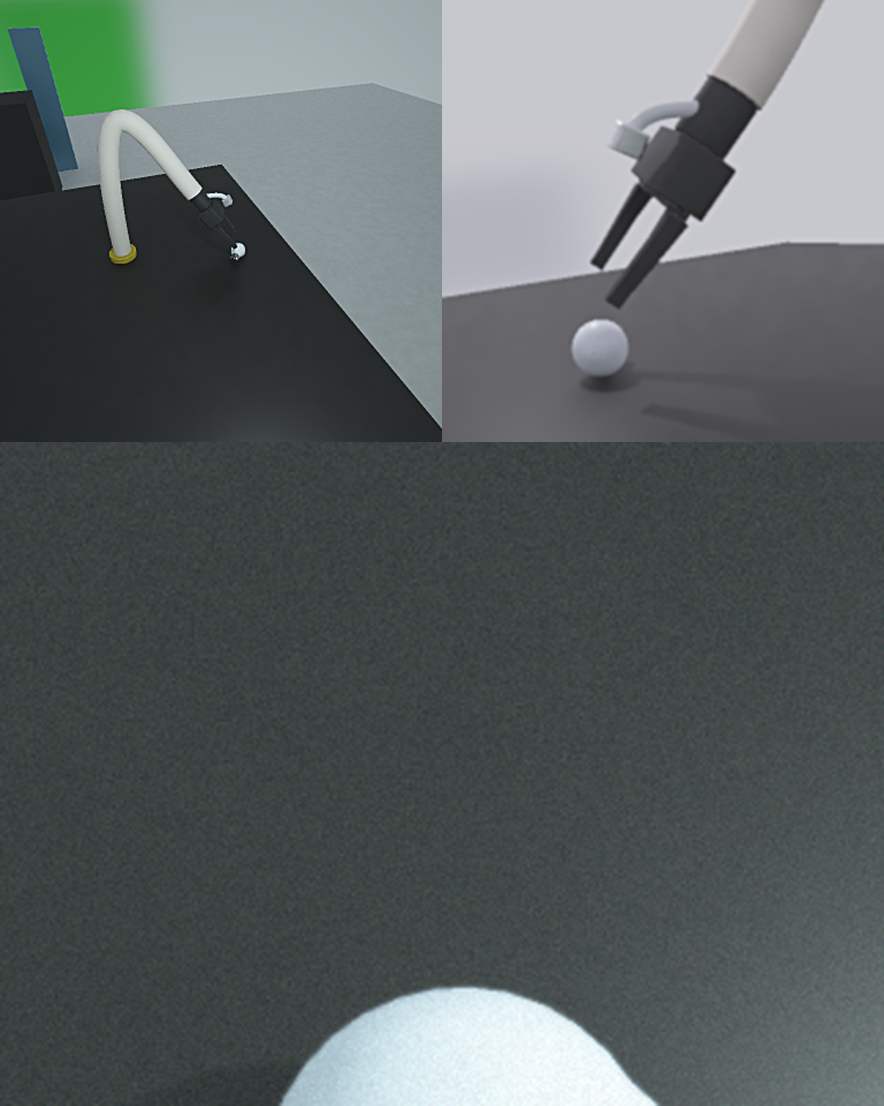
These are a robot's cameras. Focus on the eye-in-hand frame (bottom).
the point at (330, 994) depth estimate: 20 cm
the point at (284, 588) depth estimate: 23 cm
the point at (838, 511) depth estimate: 26 cm
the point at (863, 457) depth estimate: 27 cm
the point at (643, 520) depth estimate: 25 cm
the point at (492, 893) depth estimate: 21 cm
